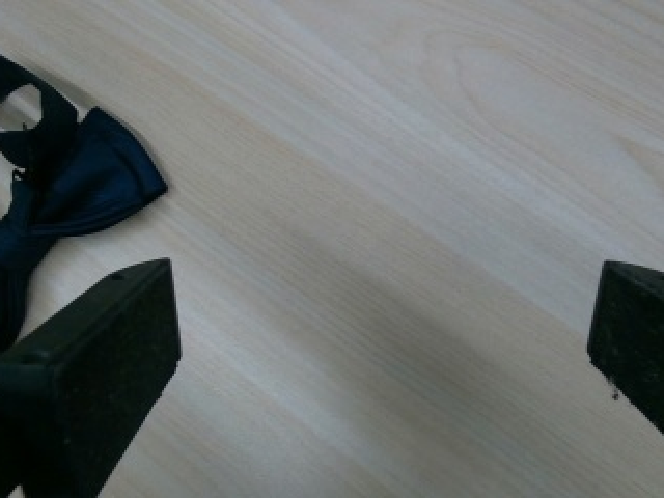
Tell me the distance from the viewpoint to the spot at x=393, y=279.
16.5 centimetres.
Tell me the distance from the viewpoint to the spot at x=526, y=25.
17.5 centimetres.
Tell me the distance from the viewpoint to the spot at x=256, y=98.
18.5 centimetres.
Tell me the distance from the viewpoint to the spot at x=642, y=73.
16.6 centimetres.
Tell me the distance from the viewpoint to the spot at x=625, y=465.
14.5 centimetres.
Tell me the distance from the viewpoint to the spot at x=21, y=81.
19.5 centimetres.
